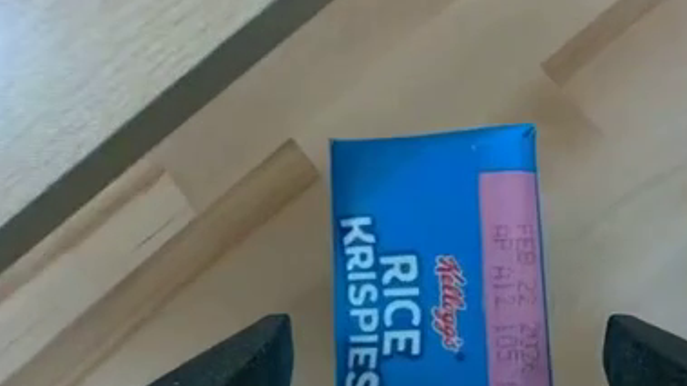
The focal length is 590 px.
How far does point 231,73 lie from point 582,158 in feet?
0.532

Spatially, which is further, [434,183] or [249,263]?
[249,263]

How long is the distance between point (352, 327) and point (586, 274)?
0.456 ft

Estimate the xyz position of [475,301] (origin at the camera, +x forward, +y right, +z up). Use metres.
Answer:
(0.104, 0.024, -0.020)

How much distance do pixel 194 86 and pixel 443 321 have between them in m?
0.060

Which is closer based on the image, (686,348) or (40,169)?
(686,348)

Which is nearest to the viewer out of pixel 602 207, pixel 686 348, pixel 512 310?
pixel 686 348

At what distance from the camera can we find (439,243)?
107mm

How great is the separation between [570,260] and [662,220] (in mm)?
38

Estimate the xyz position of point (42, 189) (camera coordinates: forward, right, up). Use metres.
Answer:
(0.105, -0.051, 0.000)

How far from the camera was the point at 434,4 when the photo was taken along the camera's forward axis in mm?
249

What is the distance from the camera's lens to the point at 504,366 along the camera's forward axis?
10.1 cm

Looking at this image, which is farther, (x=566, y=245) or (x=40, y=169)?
(x=566, y=245)

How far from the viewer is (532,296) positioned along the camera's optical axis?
0.103m

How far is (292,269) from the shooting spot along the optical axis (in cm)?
24.4

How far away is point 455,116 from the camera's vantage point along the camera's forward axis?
0.782 feet

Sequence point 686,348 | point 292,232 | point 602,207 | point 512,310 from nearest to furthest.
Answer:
point 686,348, point 512,310, point 602,207, point 292,232

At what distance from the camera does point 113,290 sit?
0.860 feet

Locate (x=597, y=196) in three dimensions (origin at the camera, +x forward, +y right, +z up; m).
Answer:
(0.219, 0.098, -0.001)

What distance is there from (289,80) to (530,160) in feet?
0.548

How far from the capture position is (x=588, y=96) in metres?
0.227

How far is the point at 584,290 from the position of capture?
213mm

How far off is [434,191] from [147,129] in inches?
2.04
